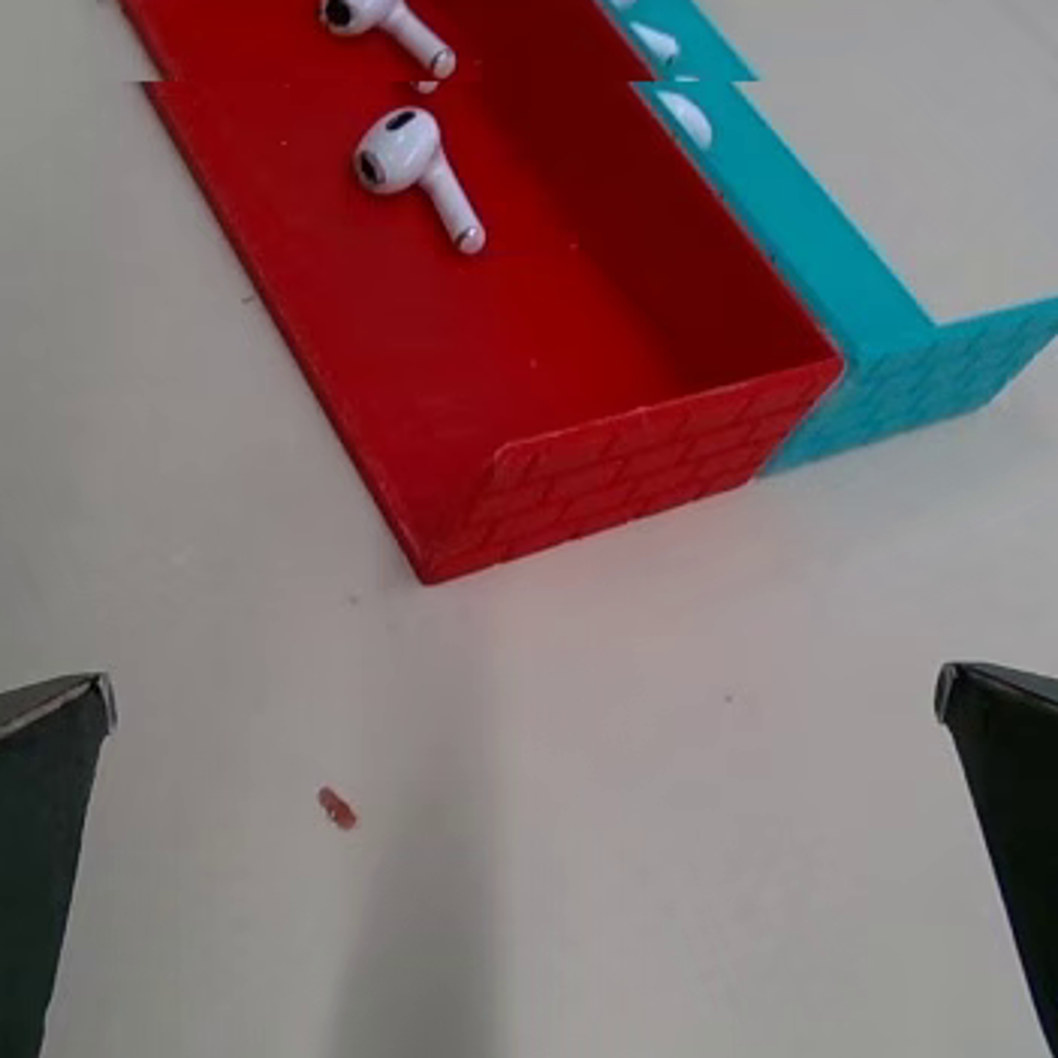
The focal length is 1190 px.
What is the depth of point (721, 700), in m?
0.21
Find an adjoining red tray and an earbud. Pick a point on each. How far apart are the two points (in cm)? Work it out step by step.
Adjoining red tray: pixel (592, 375), depth ~ 24.7 cm
Earbud: pixel (399, 158), depth ~ 24.5 cm
Gap across the image ~ 6.0 cm
Depth gap = 24.7 - 24.5 = 0.2 cm
Straight-line distance = sqrt(gap across the image**2 + depth gap**2) = sqrt(6.0**2 + 0.2**2) = 6.0 cm
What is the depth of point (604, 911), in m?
0.18
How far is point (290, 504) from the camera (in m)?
0.21
